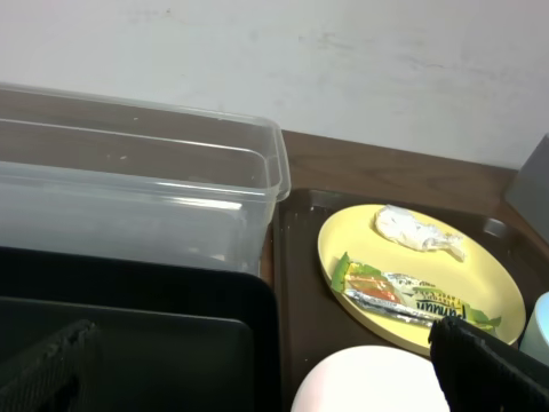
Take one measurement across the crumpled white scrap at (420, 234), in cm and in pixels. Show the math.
Physical span ≈ 9.4 cm
Edges: (375, 215), (463, 252)
Span in pixels = sqrt((463 - 375)^2 + (252 - 215)^2) = 95 px
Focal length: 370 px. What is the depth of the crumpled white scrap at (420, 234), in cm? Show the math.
Distance from the camera = focal length * physical span / span in pixels = 370 * 9.4 / 95 = 36.6 cm
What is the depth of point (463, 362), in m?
0.08
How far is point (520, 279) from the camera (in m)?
0.38
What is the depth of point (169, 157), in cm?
36.9
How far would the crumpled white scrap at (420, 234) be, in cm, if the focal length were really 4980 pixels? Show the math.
Distance from the camera = focal length * physical span / span in pixels = 4980 * 9.4 / 95 = 492.8 cm
